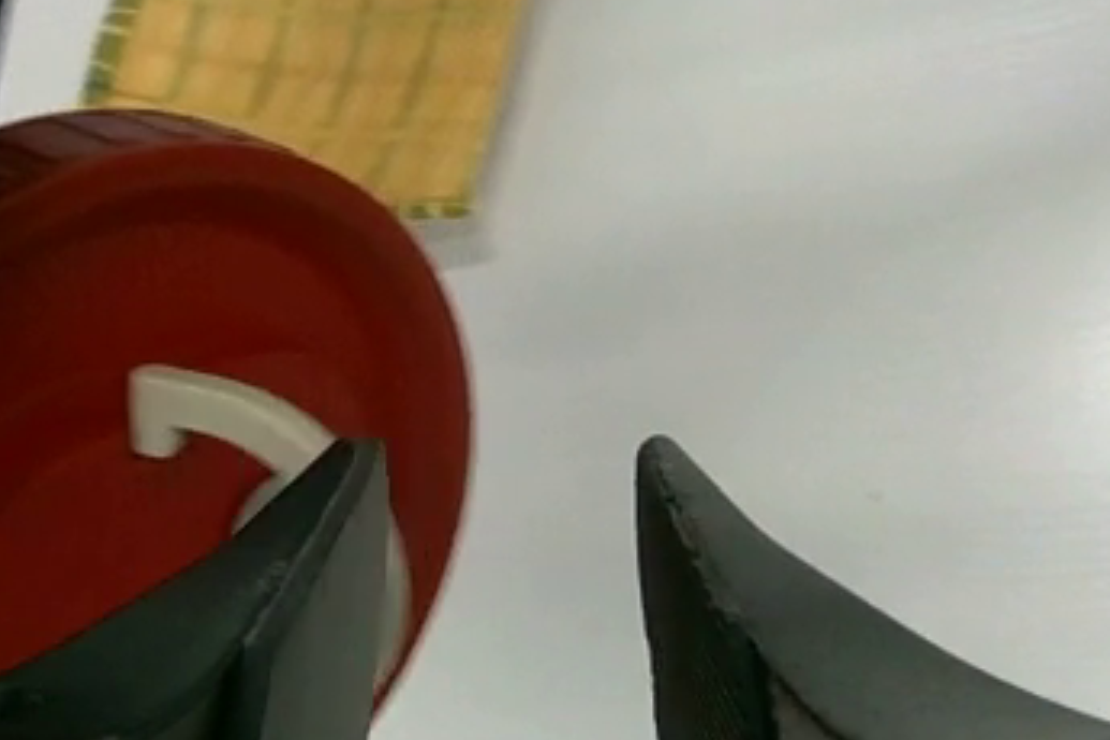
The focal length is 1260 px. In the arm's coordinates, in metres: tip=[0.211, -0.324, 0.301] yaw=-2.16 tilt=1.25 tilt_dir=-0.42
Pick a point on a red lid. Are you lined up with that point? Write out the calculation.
Red lid: at (91, 374)
Spot straight below the gripper: (919, 651)
Offset right in the picture ≈ -0.045 m
Offset up in the picture ≈ 0.012 m
Picture right, in the arm's axes = (cos(yaw), sin(yaw)) = (cos(-2.16), sin(-2.16)) = (-0.556, -0.831)
Picture up, in the arm's axes = (-sin(yaw), cos(yaw)) = (0.831, -0.556)
Move = offset right × picture right + offset up × picture up = -0.045 × (-0.556, -0.831) + 0.012 × (0.831, -0.556) = (0.035, 0.031) m
Goal = tip + move = (0.211, -0.324) + (0.035, 0.031) = (0.246, -0.293) m
Length of the move = √(0.035² + 0.031²) = 0.047 m
Lined up (within 0.02 m)? 0.047 ≥ 0.02, so no
